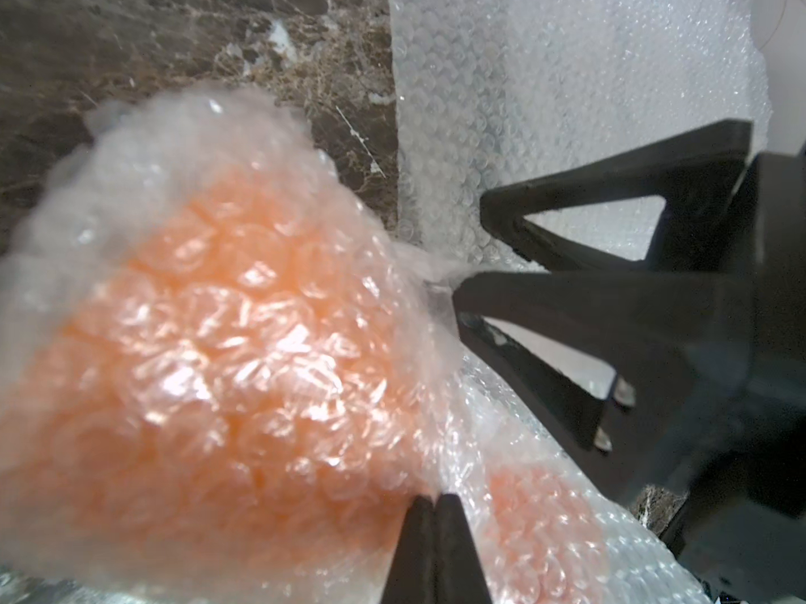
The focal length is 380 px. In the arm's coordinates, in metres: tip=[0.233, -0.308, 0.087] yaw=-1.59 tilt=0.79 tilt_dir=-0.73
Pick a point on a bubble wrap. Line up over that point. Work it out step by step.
Bubble wrap: pixel (556, 66)
Going straight down, the gripper lands at: (332, 447)
Error right in the image ≈ 0.134 m
Error up in the image ≈ 0.201 m
Image right, in the arm's axes = (cos(yaw), sin(yaw)) = (cos(-1.59), sin(-1.59)) = (-0.019, -1.000)
Image up, in the arm's axes = (-sin(yaw), cos(yaw)) = (1.000, -0.019)
Move = error right · image right + error up · image up = 0.134 · (-0.019, -1.000) + 0.201 · (1.000, -0.019) = (0.198, -0.138) m
Goal = tip + move = (0.233, -0.308) + (0.198, -0.138) = (0.431, -0.446) m
Distance to move = √(0.198² + (-0.138)²) = 0.241 m
Already lined up (within 0.02 m)? 0.241 ≥ 0.02, so no
